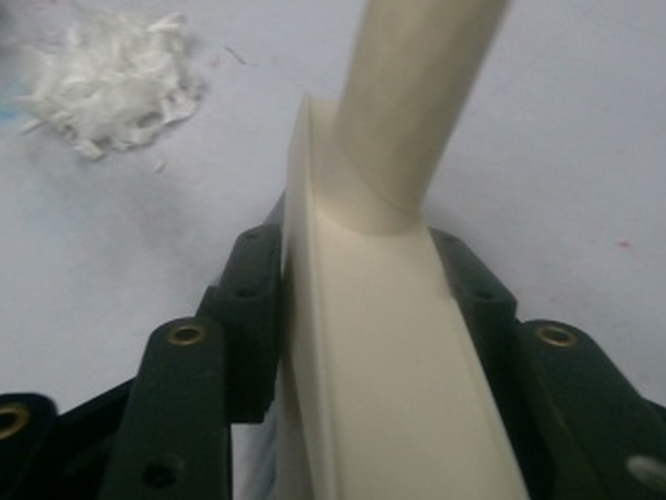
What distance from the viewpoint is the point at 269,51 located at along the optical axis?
25.8cm

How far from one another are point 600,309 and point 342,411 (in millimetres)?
135

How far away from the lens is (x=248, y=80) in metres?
0.247

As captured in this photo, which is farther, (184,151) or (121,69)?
(121,69)

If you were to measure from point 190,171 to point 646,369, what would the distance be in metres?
0.199

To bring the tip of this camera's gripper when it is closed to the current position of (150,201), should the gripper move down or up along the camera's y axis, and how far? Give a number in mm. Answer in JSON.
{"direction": "up", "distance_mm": 30}

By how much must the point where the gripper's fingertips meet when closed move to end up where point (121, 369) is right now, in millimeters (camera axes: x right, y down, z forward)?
(-85, 40, 58)

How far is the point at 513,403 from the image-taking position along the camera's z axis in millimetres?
69

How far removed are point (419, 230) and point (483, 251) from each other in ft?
0.296

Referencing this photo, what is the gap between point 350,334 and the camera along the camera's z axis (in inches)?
2.93

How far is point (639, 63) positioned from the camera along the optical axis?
0.219 m

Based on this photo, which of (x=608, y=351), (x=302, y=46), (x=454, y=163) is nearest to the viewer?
(x=608, y=351)

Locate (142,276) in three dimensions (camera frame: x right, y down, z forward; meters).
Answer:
(-0.082, 0.011, 0.191)

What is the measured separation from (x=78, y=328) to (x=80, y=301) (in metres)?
0.013

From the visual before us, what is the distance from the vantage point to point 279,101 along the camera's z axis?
235mm

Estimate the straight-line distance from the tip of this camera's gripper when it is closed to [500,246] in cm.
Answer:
9.1

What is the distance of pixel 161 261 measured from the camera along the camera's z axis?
0.193 m

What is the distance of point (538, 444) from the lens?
62 millimetres

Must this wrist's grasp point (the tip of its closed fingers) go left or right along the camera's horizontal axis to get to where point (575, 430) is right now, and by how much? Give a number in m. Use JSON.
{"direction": "right", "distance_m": 0.025}

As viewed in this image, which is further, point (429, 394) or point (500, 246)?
point (500, 246)

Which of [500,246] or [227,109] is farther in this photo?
[227,109]

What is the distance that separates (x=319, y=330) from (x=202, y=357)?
0.065 ft

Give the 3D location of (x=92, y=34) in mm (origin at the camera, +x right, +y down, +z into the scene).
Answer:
(-162, -145, 294)

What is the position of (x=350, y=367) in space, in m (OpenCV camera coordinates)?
(0.003, 0.018, 0.069)

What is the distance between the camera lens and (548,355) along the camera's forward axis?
0.066m

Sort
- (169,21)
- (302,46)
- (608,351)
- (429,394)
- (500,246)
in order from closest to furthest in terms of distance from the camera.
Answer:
(429,394), (608,351), (500,246), (302,46), (169,21)

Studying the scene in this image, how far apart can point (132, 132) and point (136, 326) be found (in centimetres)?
11.3
